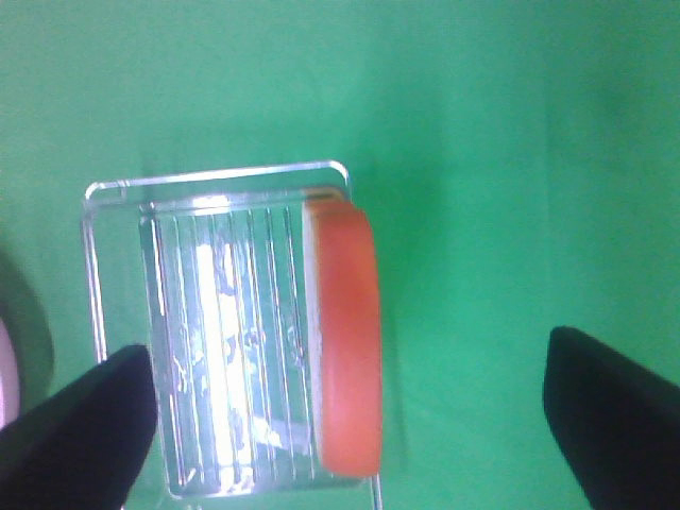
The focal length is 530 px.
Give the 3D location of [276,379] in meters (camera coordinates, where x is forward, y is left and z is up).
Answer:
(0.313, 0.037, -0.085)

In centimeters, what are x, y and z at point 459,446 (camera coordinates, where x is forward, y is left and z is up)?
(31.1, -7.0, -12.3)

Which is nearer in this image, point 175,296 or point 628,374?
point 628,374

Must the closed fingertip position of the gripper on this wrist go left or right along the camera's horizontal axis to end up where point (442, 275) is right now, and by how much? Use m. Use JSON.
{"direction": "right", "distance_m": 0.059}

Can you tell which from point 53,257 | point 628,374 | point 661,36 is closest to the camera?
point 628,374

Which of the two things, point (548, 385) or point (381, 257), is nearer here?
point (548, 385)

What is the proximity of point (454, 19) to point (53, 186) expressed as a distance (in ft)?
0.821

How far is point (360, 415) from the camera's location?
17.0 cm

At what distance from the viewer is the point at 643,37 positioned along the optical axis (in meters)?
0.293

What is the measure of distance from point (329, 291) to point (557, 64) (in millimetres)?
212

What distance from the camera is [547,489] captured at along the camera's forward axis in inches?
12.19

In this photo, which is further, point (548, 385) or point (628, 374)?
point (548, 385)

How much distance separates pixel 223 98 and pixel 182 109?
0.025 metres

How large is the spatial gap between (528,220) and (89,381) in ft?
0.842

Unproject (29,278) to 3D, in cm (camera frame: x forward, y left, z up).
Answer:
(31.9, 18.5, -2.6)

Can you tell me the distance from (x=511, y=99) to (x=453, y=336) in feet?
0.453

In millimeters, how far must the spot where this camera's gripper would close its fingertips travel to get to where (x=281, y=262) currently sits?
193

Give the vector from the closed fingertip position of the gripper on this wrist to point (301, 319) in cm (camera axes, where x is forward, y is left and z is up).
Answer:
(19.0, 2.3, -1.8)

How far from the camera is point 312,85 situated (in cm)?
30.4

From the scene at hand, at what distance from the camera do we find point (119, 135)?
1.021 ft

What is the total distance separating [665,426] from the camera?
0.080 metres

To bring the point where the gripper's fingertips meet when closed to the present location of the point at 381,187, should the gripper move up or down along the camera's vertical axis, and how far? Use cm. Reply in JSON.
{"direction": "up", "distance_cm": 5.9}

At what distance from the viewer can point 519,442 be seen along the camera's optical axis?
1.013ft

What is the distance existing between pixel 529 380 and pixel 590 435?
0.715 feet

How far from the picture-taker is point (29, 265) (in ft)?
1.045

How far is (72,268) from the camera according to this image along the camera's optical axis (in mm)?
317

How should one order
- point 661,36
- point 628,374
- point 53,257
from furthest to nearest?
point 53,257, point 661,36, point 628,374
